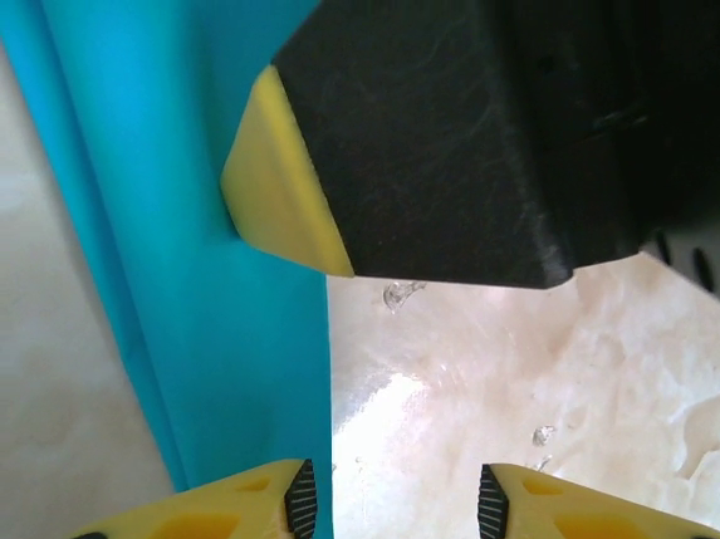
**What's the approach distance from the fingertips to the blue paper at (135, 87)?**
4.1 cm

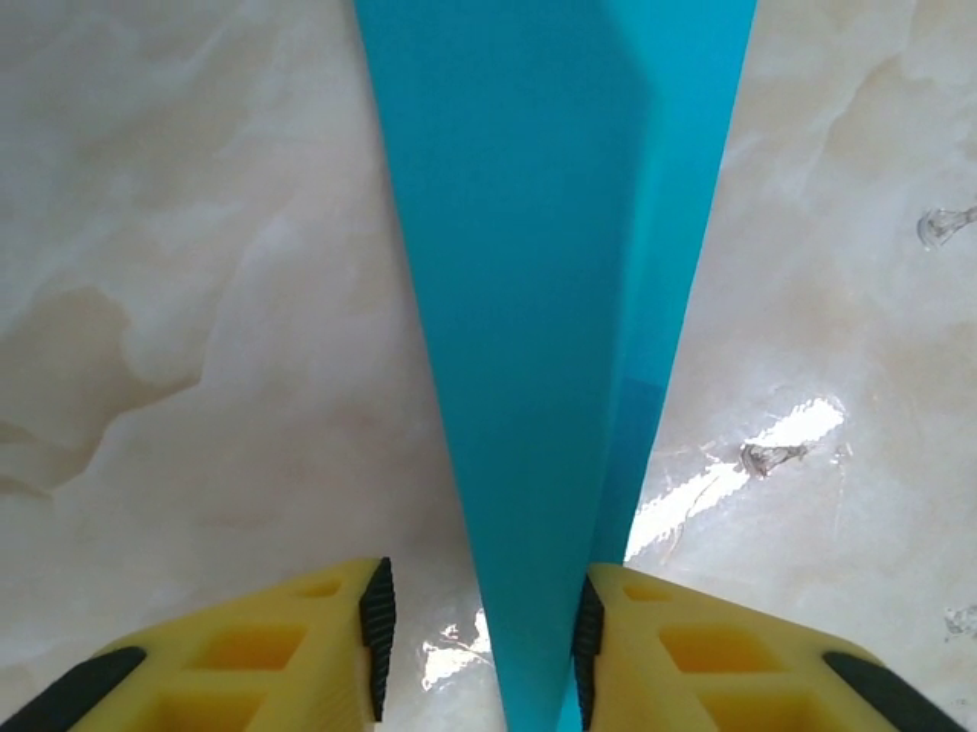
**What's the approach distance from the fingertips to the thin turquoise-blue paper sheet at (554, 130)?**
3.6 cm

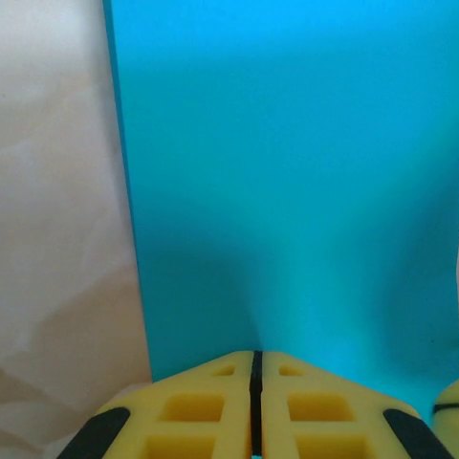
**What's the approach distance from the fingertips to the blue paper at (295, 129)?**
2.2 cm

